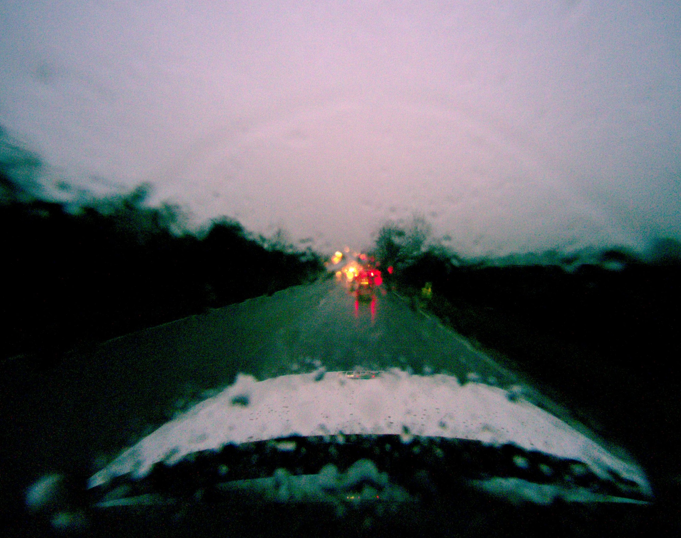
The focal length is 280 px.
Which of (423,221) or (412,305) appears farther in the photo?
(423,221)

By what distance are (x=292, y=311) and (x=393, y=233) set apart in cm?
3909

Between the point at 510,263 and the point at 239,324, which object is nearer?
the point at 239,324

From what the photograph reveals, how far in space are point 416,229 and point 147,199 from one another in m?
26.8

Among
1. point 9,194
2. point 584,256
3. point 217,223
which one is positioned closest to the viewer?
point 584,256

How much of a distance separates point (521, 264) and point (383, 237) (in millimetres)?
35432

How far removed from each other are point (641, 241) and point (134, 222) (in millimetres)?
20622

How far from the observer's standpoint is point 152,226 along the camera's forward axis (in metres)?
16.0

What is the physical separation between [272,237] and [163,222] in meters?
21.1

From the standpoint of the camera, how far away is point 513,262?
13121 mm

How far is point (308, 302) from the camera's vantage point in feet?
42.0

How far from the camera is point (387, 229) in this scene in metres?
47.5

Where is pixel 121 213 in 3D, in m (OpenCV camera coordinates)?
(-11.12, -2.81, 14.84)

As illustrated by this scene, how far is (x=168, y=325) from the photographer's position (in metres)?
8.47

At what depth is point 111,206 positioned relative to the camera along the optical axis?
14660 mm

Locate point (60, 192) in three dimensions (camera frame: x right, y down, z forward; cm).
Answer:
(-1007, -274, 1060)

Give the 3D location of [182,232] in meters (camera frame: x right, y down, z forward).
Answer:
(-9.28, -2.13, 17.00)

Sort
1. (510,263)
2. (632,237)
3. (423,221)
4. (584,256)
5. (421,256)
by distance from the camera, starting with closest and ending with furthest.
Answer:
(632,237) < (584,256) < (510,263) < (421,256) < (423,221)

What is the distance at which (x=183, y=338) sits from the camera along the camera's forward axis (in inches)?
261

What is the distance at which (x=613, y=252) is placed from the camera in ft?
19.8

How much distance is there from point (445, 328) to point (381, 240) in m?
42.5

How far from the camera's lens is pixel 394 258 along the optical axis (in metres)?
46.3

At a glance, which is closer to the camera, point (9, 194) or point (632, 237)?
point (632, 237)
